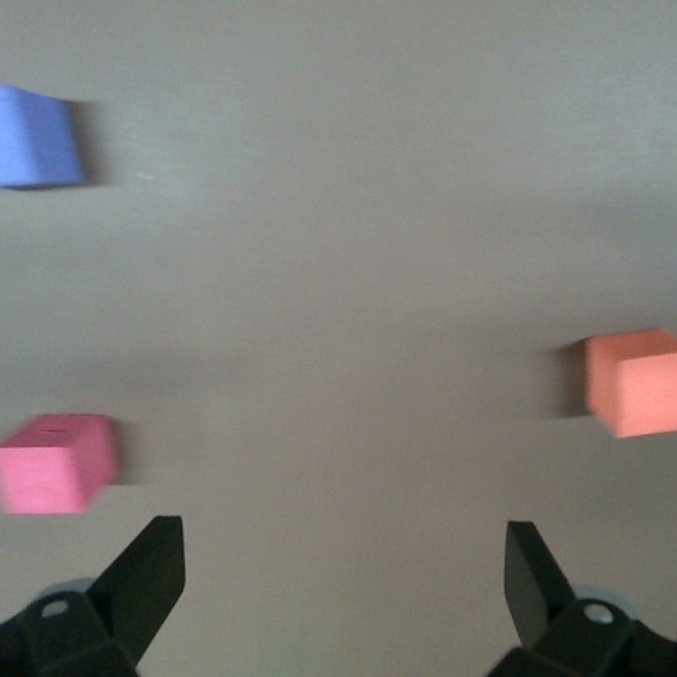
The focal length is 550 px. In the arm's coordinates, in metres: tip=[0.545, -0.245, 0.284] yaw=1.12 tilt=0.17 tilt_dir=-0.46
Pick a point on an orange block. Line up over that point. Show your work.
Orange block: pixel (643, 374)
Going straight down, the gripper lands at: (366, 328)
Error right in the picture ≈ 0.202 m
Error up in the picture ≈ -0.025 m
Picture right, in the arm's axes = (cos(yaw), sin(yaw)) = (cos(1.12), sin(1.12)) = (0.436, 0.900)
Picture up, in the arm's axes = (-sin(yaw), cos(yaw)) = (-0.900, 0.436)
Move = error right × picture right + error up × picture up = 0.202 × (0.436, 0.900) + (-0.025) × (-0.900, 0.436) = (0.111, 0.171) m
Goal = tip + move = (0.545, -0.245) + (0.111, 0.171) = (0.656, -0.074) m
Distance to move = √(0.111² + 0.171²) = 0.204 m
Lined up already (within 0.02 m)? 0.204 ≥ 0.02, so no
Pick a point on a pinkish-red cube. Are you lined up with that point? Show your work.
Pinkish-red cube: pixel (57, 461)
Going straight down, the gripper lands at: (366, 328)
Error right in the picture ≈ -0.239 m
Error up in the picture ≈ -0.087 m
Picture right, in the arm's axes = (cos(yaw), sin(yaw)) = (cos(1.12), sin(1.12)) = (0.436, 0.900)
Picture up, in the arm's axes = (-sin(yaw), cos(yaw)) = (-0.900, 0.436)
Move = error right × picture right + error up × picture up = -0.239 × (0.436, 0.900) + (-0.087) × (-0.900, 0.436) = (-0.026, -0.253) m
Goal = tip + move = (0.545, -0.245) + (-0.026, -0.253) = (0.519, -0.498) m
Distance to move = √((-0.026)² + (-0.253)²) = 0.254 m
Lined up (within 0.02 m)? 0.254 ≥ 0.02, so no
